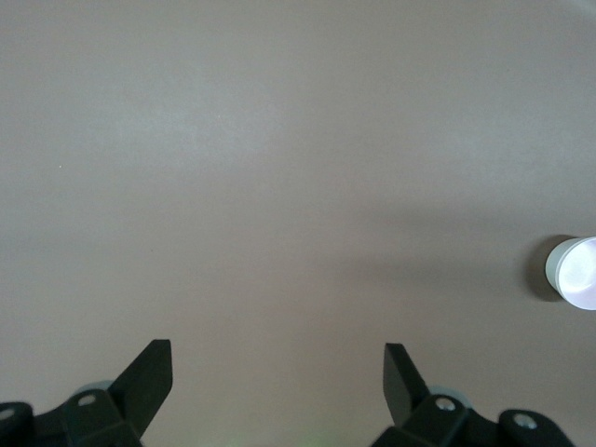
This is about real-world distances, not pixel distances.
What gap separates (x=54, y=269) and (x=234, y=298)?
12.75 inches

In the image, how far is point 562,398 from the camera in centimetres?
64.6

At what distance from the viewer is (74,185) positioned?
0.613 metres

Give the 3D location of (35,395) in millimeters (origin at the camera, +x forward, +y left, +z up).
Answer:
(670, 496, -314)

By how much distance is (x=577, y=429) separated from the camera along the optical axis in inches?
25.67

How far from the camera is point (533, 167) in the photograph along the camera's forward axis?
0.593 m

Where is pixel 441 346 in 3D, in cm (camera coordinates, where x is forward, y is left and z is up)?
(63.8, -25.0, -21.2)

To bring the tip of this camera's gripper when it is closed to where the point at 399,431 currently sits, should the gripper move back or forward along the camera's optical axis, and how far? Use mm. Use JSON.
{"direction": "back", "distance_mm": 75}

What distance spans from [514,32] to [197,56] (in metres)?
0.503

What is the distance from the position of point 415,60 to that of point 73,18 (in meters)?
0.552

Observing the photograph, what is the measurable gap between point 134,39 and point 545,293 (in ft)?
2.659

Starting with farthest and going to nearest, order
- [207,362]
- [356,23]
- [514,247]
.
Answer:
[207,362]
[514,247]
[356,23]

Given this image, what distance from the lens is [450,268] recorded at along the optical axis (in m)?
0.620

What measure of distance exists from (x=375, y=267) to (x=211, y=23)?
0.480 m

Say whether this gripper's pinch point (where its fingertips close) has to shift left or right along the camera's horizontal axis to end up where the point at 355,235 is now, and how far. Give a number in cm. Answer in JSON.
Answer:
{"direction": "right", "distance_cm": 10.3}

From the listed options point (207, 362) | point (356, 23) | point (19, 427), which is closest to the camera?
point (19, 427)

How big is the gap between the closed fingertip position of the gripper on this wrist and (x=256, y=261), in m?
0.465

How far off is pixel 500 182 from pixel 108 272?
2.267 feet

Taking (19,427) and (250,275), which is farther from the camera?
(250,275)

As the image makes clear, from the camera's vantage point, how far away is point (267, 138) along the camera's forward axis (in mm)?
595

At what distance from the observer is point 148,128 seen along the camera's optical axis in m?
0.596

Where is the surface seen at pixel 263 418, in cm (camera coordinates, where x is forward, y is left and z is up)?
(66.6, 7.0, -35.5)

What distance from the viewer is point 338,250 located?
619 mm

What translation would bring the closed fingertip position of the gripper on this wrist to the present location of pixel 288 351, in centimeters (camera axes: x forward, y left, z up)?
(48.2, 1.2, -16.0)

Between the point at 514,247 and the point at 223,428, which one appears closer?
the point at 514,247

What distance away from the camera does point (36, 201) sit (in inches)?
24.32
